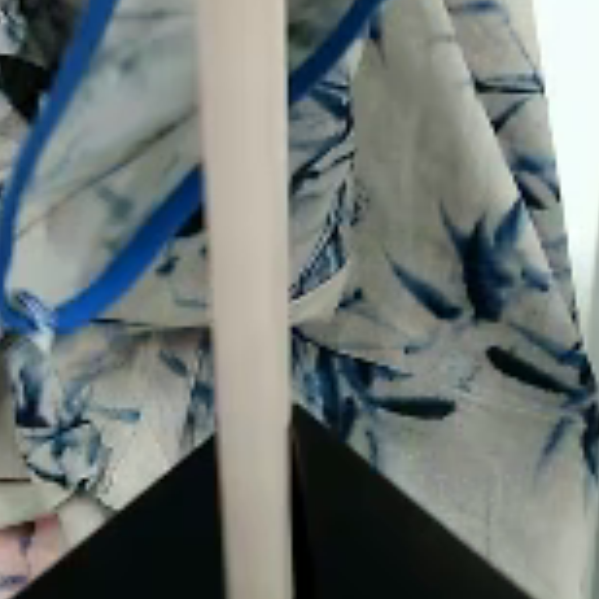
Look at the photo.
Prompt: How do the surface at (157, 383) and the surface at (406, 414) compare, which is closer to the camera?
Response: The surface at (157, 383).

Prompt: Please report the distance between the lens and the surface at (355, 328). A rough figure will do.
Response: 12 inches.

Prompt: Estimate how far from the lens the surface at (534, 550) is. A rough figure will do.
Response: 12 inches.

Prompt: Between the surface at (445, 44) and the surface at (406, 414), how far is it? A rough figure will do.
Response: 5 inches.

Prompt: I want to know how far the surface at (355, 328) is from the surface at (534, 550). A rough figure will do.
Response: 4 inches.

